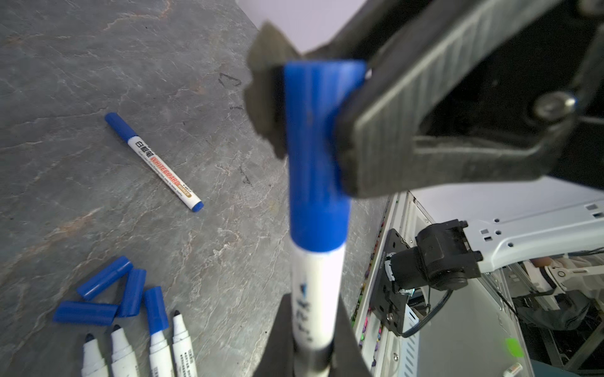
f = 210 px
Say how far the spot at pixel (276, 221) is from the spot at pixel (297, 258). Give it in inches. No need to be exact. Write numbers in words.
Ten inches
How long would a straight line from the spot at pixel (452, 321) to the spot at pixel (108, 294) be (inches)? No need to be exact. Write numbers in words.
Twenty-three inches
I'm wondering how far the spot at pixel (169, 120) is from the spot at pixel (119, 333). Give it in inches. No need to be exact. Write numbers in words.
Nine inches
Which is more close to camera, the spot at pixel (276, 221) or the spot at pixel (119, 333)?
The spot at pixel (119, 333)
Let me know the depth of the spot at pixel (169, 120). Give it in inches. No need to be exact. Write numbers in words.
Eleven inches
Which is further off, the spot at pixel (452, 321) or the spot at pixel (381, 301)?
The spot at pixel (452, 321)
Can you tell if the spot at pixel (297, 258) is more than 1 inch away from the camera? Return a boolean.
True
